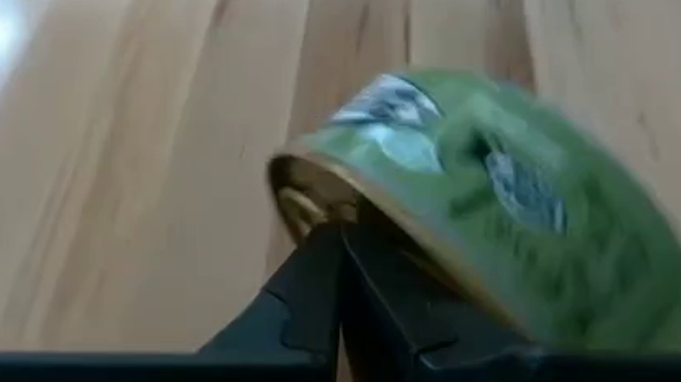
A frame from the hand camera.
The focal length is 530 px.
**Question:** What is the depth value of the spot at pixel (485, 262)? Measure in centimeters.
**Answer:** 7.5

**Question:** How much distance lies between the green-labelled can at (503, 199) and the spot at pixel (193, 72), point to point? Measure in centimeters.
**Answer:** 16.8

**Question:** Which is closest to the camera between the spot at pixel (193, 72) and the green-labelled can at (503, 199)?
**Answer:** green-labelled can at (503, 199)

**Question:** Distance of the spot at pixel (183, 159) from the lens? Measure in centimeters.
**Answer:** 19.3

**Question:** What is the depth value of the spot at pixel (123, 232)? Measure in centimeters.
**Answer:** 18.0

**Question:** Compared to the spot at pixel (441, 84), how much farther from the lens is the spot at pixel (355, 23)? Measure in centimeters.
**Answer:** 12.4

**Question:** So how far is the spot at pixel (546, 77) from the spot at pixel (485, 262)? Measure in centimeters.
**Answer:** 14.0

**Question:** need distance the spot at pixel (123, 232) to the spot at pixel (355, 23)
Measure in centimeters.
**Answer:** 12.4

